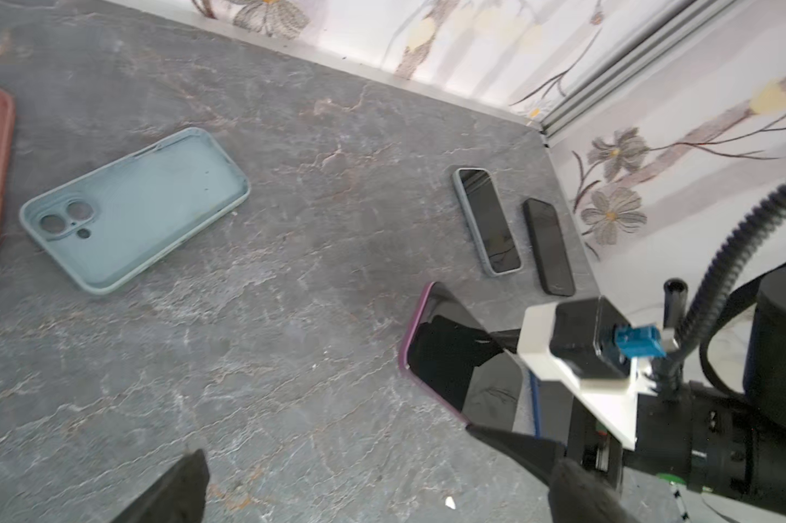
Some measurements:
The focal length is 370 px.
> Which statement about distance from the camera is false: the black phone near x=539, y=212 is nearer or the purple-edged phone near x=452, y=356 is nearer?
the black phone is nearer
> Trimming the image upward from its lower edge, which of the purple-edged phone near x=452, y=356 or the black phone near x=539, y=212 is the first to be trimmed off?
the purple-edged phone
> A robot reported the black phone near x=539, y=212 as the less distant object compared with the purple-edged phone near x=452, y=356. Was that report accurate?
no
